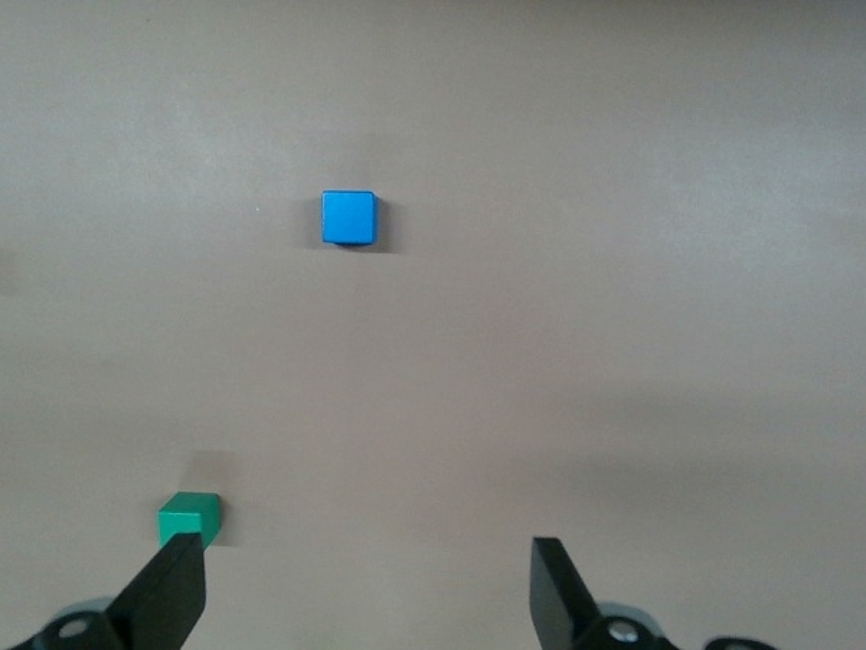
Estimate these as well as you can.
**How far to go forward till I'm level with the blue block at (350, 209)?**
38.9 cm.

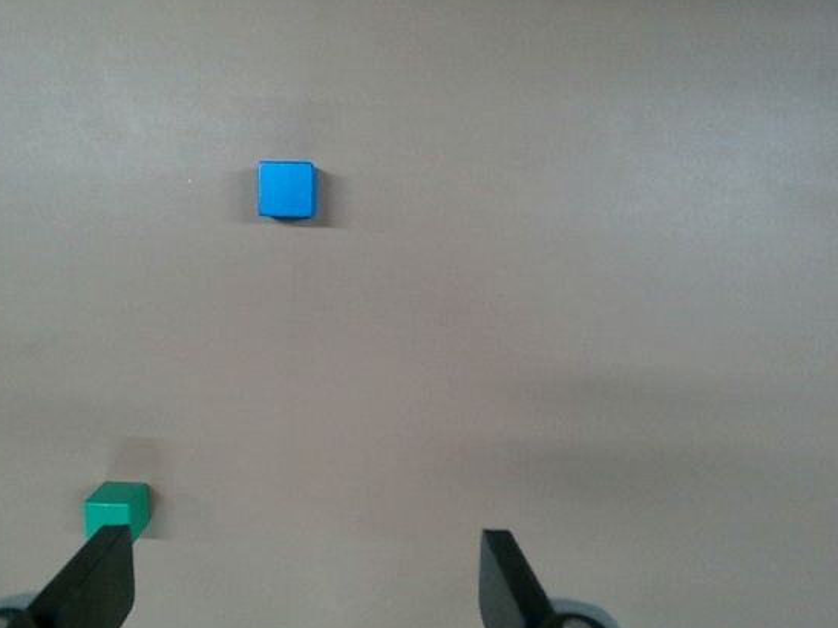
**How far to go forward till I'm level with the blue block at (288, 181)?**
38.9 cm.

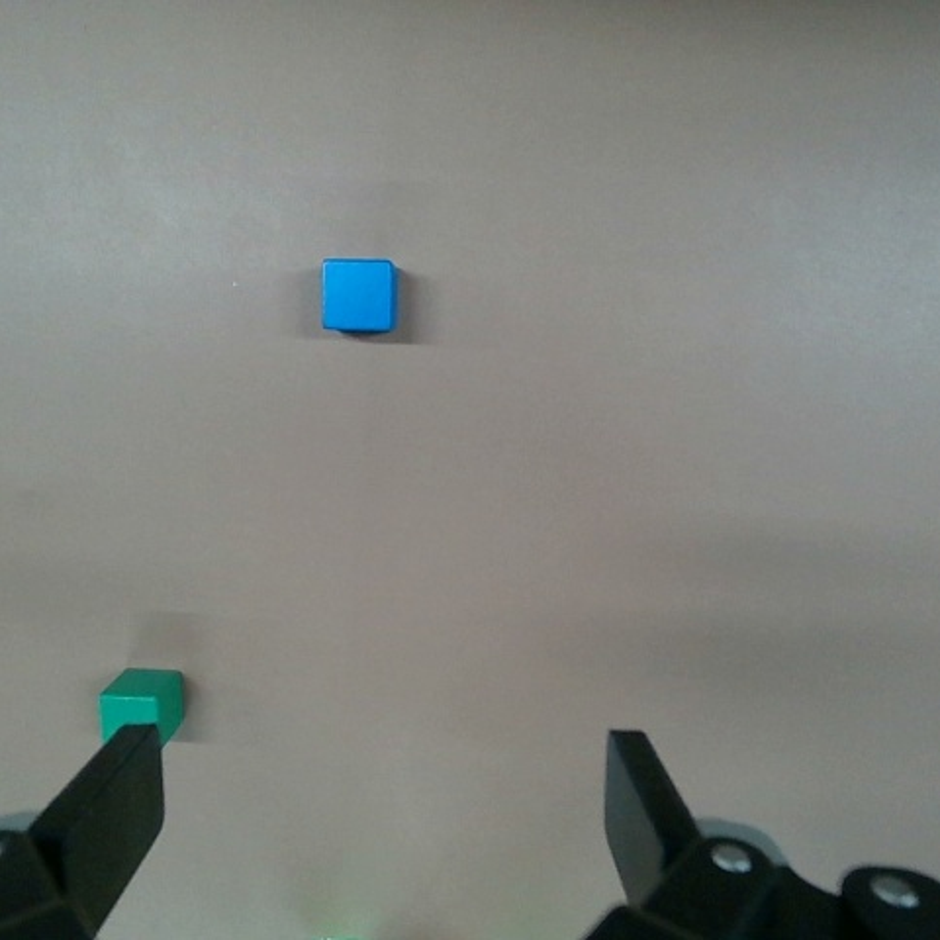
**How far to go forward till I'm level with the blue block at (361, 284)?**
38.9 cm.

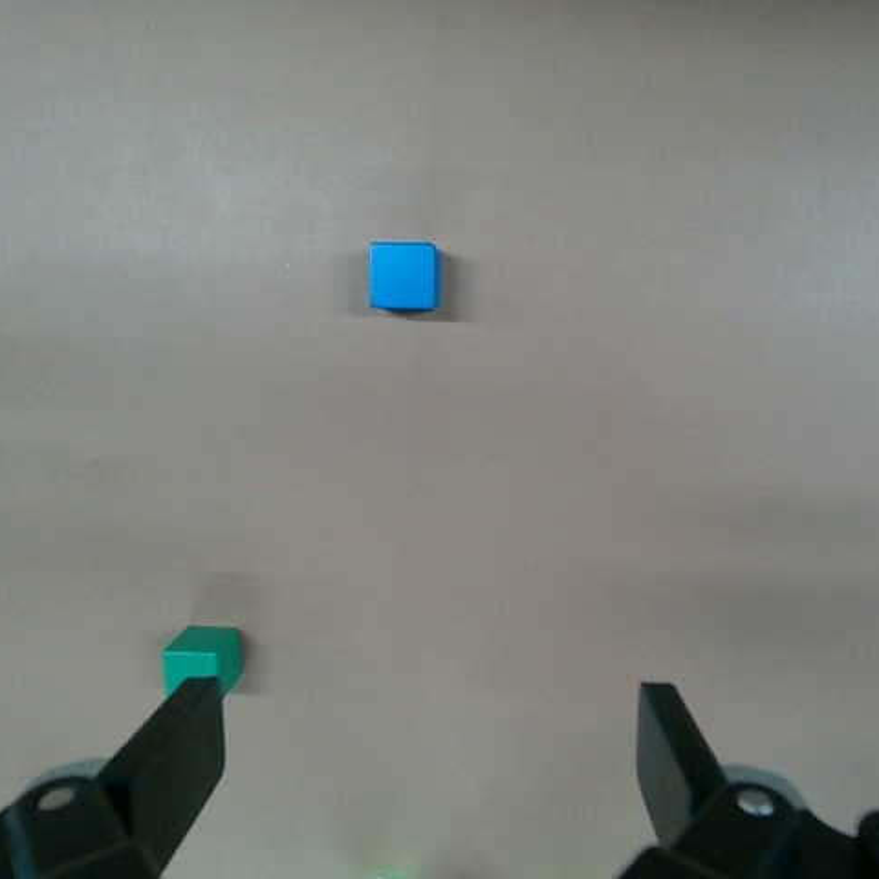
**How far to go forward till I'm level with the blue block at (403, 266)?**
38.9 cm.

